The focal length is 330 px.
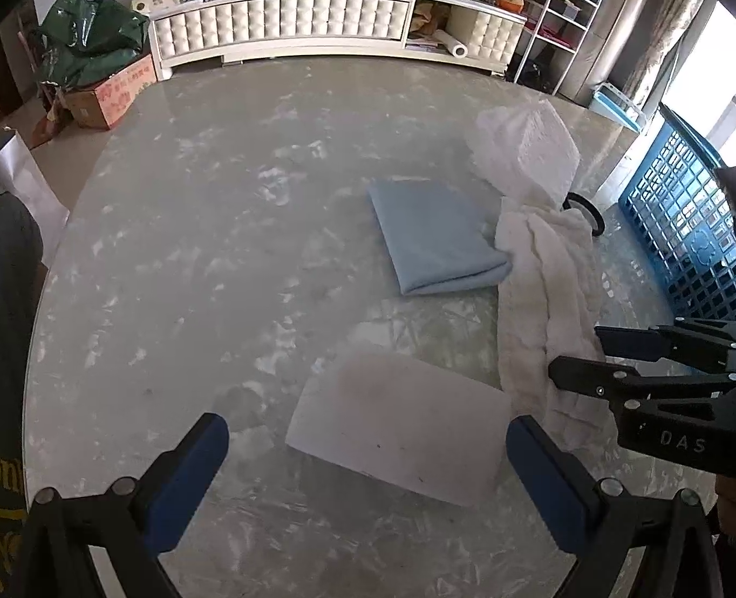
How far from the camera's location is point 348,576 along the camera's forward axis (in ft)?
0.351

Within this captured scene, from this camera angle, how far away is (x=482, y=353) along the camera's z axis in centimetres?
16.6

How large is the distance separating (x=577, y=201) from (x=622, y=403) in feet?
0.671

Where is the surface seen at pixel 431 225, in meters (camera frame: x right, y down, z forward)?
(0.038, -0.045, 0.195)

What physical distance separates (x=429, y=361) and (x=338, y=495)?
7.8 centimetres

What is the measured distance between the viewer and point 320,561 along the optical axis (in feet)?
0.359

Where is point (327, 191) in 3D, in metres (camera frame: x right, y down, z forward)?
(-0.026, -0.070, 0.206)

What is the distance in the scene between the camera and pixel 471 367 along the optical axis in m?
0.162

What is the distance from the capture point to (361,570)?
10.9cm

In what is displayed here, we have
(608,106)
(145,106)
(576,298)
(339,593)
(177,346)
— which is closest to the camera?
(339,593)

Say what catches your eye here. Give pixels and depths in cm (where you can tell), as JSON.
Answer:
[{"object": "white cabinet", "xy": [305, 21]}, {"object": "table", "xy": [171, 280], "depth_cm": 16.2}, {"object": "folded light-blue cloth", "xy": [435, 238], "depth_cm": 18.9}, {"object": "blue plastic basket", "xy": [684, 226]}]

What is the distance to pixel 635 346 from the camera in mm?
154

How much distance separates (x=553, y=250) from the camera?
17.7 cm

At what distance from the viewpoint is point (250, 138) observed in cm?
22.7

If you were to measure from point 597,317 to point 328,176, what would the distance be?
20.4 cm

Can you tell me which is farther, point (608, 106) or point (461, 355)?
point (608, 106)

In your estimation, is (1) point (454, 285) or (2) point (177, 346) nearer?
(2) point (177, 346)

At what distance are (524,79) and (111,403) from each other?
6.483 ft
